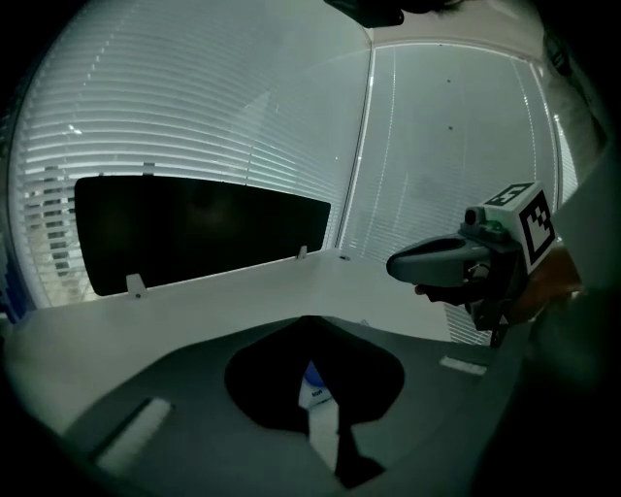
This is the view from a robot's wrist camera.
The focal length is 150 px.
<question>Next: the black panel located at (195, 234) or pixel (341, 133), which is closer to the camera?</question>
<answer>the black panel located at (195, 234)</answer>
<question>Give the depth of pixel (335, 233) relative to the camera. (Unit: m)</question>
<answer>0.815 metres</answer>
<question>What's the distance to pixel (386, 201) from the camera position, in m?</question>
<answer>0.683 metres</answer>
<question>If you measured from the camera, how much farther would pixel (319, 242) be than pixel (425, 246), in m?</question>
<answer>0.558 metres</answer>
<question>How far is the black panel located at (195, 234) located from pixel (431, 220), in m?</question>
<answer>0.869 metres</answer>
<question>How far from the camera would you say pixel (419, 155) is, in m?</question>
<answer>0.541 metres</answer>
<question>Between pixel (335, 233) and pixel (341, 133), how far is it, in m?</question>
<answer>0.508 metres</answer>
